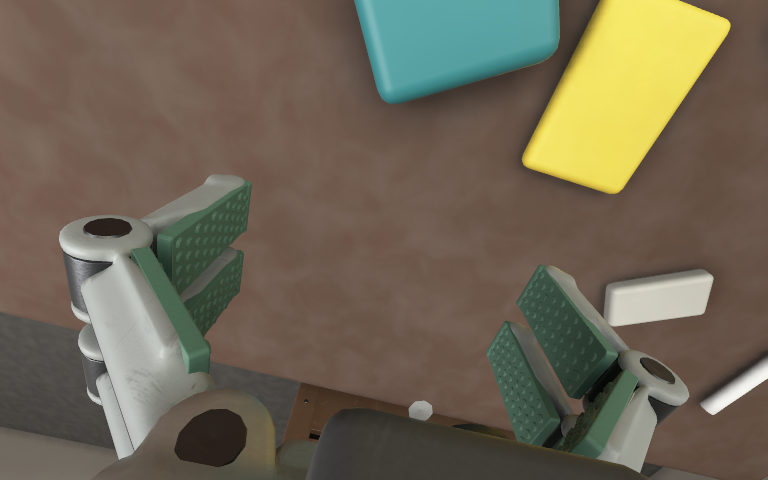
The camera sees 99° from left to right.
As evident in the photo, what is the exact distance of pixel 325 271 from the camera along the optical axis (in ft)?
1.124

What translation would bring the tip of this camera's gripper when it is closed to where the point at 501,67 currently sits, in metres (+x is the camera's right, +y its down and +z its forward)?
(0.075, -0.126, 0.076)

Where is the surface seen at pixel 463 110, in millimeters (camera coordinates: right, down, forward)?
(64, -104, 264)

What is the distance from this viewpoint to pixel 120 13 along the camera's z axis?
24.3 cm

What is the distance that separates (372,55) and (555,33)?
0.113m

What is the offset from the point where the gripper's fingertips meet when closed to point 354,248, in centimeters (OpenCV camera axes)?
(-2.9, -0.7, 19.3)

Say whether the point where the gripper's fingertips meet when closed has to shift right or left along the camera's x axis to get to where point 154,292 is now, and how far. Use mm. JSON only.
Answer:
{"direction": "left", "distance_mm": 43}

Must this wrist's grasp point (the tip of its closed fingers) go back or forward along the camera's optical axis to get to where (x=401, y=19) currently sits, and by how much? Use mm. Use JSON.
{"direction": "forward", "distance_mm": 64}

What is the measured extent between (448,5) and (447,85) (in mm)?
43

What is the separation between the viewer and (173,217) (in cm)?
8.5

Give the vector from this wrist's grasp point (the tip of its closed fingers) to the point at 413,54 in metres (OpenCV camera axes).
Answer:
(0.019, -0.132, 0.073)

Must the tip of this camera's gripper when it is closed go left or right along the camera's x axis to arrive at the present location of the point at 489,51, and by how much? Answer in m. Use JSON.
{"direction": "right", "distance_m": 0.066}

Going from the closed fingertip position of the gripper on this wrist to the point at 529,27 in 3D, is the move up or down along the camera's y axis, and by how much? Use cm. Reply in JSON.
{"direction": "up", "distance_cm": 14.3}

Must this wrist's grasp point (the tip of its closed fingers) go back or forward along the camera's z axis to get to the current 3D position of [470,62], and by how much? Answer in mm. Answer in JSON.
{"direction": "forward", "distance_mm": 73}

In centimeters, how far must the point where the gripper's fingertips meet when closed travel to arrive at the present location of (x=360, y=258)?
20.0

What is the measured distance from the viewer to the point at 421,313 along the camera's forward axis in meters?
0.363

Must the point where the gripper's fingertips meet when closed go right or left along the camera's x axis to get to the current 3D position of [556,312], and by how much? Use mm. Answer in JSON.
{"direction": "right", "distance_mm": 59}

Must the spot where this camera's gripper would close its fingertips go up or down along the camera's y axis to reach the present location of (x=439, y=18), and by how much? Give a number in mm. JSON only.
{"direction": "up", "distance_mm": 148}

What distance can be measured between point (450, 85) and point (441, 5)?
0.045 metres

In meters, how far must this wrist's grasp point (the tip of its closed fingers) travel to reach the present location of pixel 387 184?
0.173
